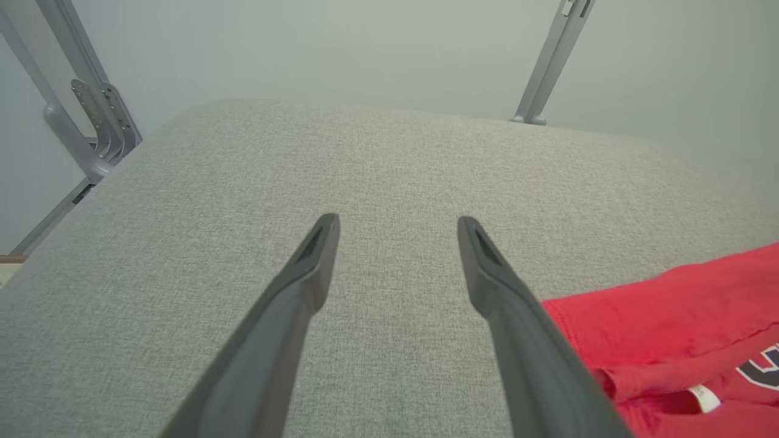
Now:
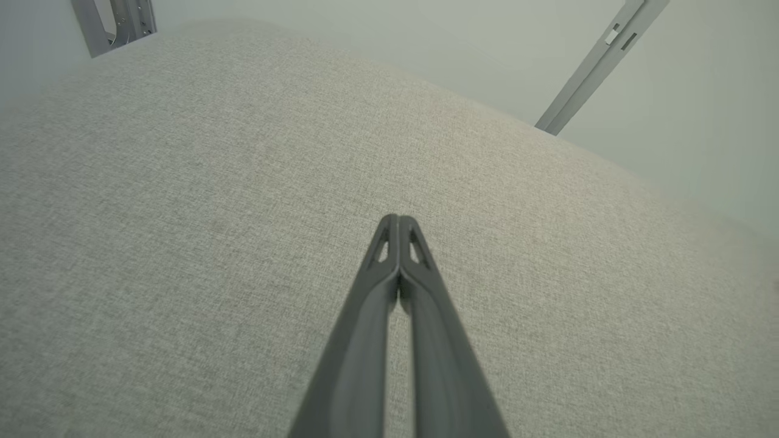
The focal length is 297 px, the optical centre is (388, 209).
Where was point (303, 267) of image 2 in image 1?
[341, 360]
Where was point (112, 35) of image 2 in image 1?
[93, 138]
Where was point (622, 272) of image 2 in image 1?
[639, 262]
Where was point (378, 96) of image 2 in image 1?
[361, 150]
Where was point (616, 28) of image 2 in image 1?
out of view
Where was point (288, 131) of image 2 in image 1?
[289, 218]
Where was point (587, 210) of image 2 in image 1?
[590, 204]
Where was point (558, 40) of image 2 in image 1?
[515, 26]
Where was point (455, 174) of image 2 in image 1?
[455, 210]
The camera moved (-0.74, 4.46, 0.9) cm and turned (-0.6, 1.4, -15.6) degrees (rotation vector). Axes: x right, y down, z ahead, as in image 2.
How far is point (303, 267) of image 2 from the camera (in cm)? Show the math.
In image 1: (341, 360)
Lens distortion: small
With the camera's turn undone = (341, 360) rotated by (0.6, -1.4, 15.6) degrees = (295, 338)
Shift in y = 338 - 267 = 71 px
Pixels from centre = 338 - 209 = 129 px
Depth = (focal length * move down - pixels from centre * move ahead) / shift = (297 * 4.46 - 129 * 0.9) / 71 = (1324.62 - 116.1) / 71 = 1208.52 / 71 = 17.0 cm
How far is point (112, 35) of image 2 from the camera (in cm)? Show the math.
In image 1: (93, 138)
Lens distortion: too large to triangulate
Depth ~ 63.4 cm
